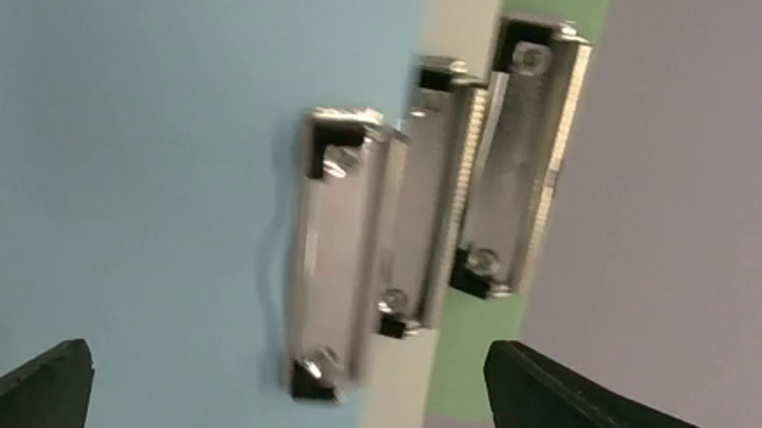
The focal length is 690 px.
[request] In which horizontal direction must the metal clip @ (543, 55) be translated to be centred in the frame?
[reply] Left.
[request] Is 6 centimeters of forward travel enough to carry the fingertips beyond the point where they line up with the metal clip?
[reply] No.
